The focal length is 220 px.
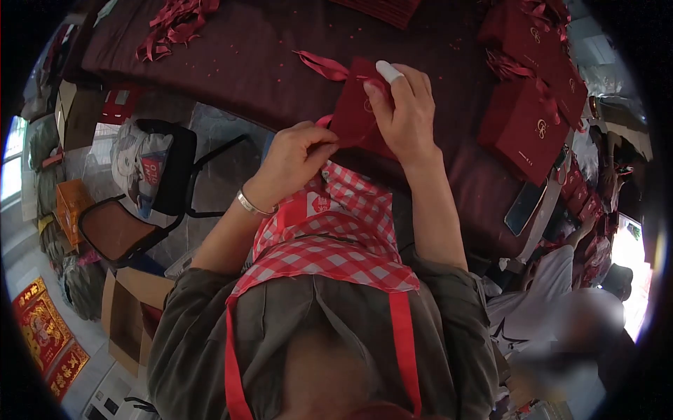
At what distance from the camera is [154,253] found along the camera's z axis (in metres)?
1.322

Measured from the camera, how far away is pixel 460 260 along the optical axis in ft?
0.930

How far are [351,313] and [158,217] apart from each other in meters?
1.608

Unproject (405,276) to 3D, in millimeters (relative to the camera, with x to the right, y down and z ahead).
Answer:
(82, 69, 219)

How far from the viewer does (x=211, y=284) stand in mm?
238

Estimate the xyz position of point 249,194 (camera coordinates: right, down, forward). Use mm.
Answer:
(-100, -24, 254)

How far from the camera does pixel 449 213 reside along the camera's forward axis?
0.269 m

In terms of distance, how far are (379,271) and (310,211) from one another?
262mm

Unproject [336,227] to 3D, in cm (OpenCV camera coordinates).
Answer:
(1.3, 2.5, 40.2)

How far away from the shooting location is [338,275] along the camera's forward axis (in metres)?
0.196

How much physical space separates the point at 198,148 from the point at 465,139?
1.327 meters

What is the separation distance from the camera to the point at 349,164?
40.6cm

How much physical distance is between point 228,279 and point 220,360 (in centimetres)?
13.2

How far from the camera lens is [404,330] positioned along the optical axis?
166 mm

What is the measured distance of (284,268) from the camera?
0.204 metres

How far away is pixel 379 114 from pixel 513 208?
0.355m

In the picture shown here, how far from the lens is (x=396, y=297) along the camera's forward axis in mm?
191
